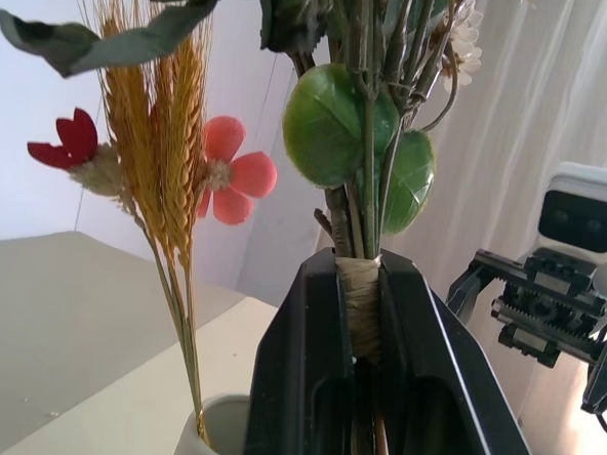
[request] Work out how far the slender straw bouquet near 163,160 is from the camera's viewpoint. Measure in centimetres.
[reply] Estimated at 16.2 cm.
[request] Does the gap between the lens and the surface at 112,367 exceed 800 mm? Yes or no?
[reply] No.
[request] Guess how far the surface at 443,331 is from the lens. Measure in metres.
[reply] It's about 0.065 m away.
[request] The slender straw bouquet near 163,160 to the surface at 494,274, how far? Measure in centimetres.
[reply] The distance is about 21.6 cm.
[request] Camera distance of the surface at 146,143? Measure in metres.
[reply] The camera is 0.161 m from the surface at 146,143.
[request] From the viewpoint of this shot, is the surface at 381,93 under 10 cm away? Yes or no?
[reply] Yes.
